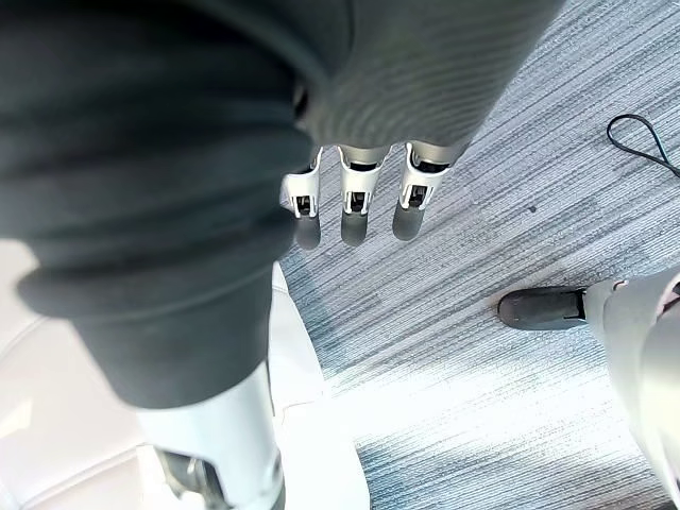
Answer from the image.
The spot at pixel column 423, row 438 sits 23in from the camera.
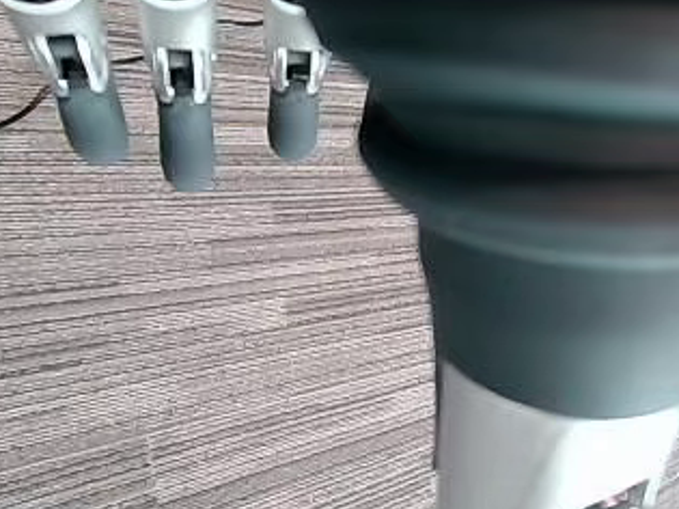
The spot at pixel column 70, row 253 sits 23in from the camera.
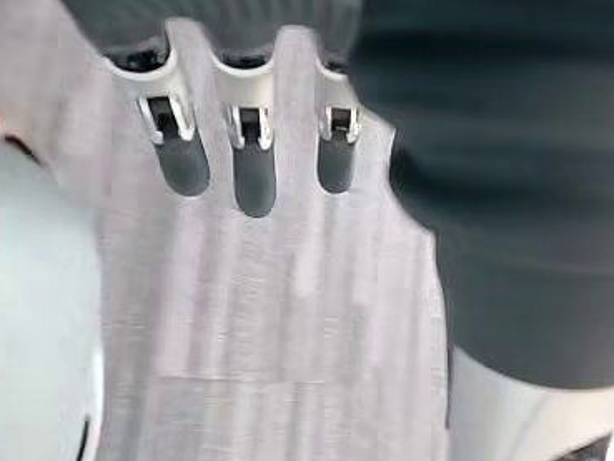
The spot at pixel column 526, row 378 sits 3in from the camera.
